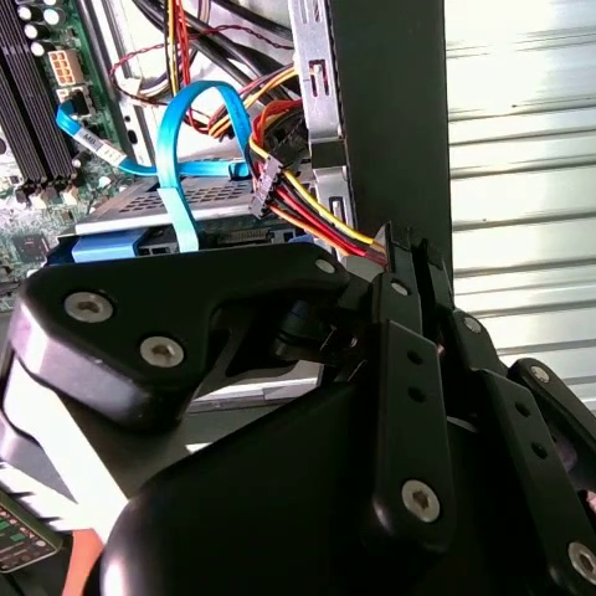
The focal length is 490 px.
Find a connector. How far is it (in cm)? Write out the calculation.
Pixel: (272, 168)
Edges: (256, 216), (276, 159)
Apparent size = sqrt((276 - 256)^2 + (216 - 159)^2) = 60 px
Actual size: about 2.1 cm
Depth = focal length * actual size / apparent size = 490 * 2.1 / 60 = 17.1 cm
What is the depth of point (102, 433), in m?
0.068
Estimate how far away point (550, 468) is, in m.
0.083
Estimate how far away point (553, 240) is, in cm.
37.7
